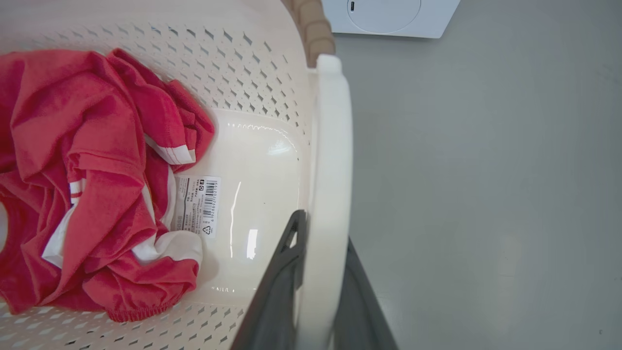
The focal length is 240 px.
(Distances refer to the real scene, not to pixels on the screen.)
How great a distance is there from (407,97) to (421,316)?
0.21 metres

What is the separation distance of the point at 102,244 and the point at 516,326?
34.4 centimetres

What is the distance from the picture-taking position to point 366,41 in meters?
0.24

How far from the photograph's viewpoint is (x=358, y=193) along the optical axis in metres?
0.23

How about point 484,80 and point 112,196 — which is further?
point 484,80

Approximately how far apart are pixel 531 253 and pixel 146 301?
32.4 cm

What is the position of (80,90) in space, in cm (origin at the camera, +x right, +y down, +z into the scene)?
(-16.5, -7.3, 16.3)

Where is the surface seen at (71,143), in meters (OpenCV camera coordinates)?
(-0.174, -0.036, 0.166)

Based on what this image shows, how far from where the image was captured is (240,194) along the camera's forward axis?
221 mm

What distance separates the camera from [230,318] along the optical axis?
0.625 ft

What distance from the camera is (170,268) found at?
0.602 feet

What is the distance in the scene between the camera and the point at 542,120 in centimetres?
21.9

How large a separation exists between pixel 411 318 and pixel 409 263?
0.05 metres

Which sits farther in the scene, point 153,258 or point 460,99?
point 460,99

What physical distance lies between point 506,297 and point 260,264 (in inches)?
8.66

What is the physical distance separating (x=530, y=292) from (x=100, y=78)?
39.0cm

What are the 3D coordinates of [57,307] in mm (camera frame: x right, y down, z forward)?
(-196, 88, 173)

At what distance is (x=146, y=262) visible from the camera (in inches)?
7.11

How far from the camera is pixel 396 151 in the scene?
23.2 centimetres

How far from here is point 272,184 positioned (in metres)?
0.22

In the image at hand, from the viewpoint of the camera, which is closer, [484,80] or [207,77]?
[207,77]
